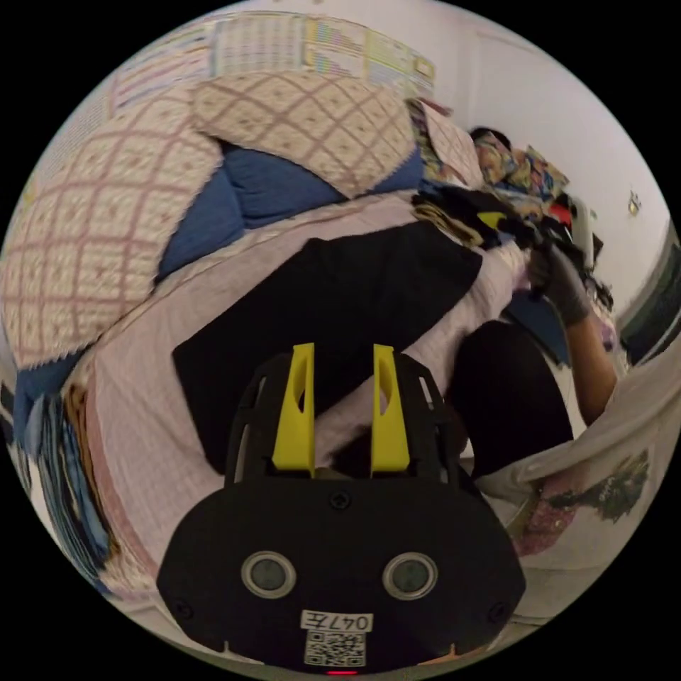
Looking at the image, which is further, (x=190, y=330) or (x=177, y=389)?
(x=190, y=330)

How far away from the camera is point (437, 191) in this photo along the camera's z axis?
1.023m

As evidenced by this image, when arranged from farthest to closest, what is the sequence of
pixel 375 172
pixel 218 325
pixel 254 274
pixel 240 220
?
pixel 375 172 → pixel 240 220 → pixel 254 274 → pixel 218 325

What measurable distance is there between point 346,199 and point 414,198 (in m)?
0.522

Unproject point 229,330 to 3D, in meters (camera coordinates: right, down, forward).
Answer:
(-0.354, -0.052, 0.567)

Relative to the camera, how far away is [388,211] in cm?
110.1

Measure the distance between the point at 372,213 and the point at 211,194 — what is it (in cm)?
90.3

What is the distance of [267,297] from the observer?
0.632m

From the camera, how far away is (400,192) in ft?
4.305

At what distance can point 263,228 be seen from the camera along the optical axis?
968 mm

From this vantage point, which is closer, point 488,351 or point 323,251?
point 488,351

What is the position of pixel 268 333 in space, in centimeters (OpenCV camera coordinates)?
(-22.0, -4.1, 56.8)

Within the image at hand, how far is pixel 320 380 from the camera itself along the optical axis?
0.496 metres

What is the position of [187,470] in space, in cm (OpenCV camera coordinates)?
(-39.6, 31.6, 35.7)

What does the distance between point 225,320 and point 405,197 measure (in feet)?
5.117

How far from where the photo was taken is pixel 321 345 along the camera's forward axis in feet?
1.825

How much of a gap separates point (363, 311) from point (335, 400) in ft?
0.961

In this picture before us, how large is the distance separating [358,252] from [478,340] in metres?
0.544

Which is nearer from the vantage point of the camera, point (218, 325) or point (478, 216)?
point (218, 325)

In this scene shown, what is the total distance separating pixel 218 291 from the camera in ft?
2.227

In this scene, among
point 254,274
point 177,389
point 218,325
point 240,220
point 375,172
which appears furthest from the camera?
point 375,172

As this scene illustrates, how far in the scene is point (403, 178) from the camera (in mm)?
1206

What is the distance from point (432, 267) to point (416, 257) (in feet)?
0.275
